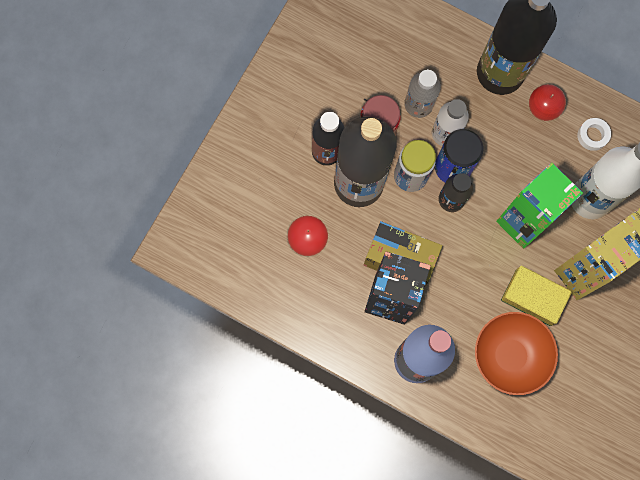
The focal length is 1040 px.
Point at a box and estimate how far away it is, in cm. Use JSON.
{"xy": [538, 205], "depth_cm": 161.1}
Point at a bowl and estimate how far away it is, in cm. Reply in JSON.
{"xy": [516, 353], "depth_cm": 177.1}
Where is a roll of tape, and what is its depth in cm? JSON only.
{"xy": [600, 127], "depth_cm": 184.8}
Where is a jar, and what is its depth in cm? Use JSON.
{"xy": [414, 165], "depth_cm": 170.9}
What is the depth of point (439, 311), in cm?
178.7
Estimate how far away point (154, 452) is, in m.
2.32
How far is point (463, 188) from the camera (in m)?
1.71
